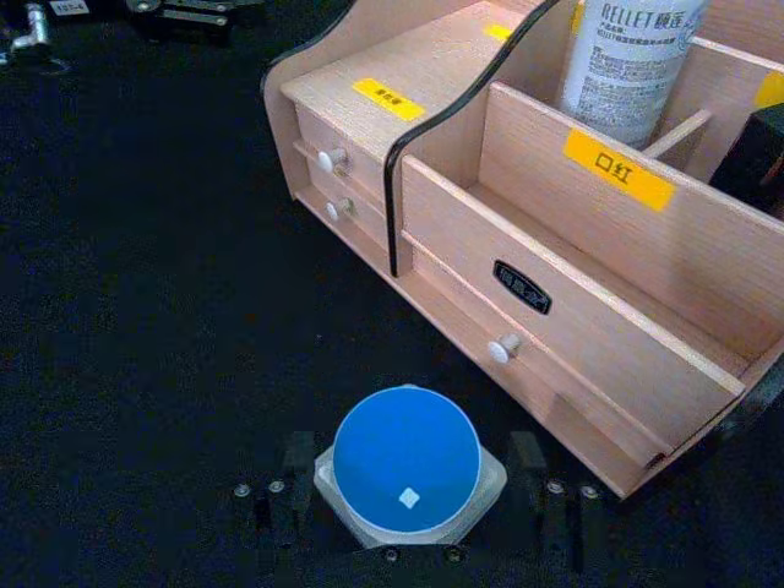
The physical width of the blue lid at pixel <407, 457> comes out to 5.2cm.
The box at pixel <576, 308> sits 18.1cm from the camera.
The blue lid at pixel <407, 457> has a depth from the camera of 17.2cm.
